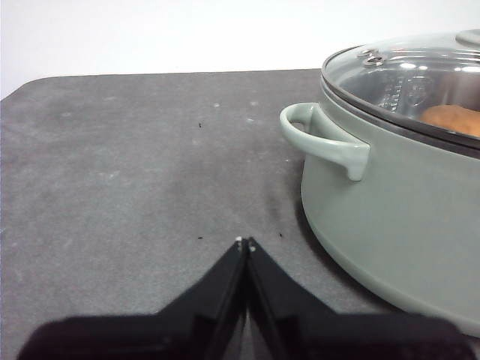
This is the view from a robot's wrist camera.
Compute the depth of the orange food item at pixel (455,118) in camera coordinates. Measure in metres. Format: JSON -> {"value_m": 0.268}
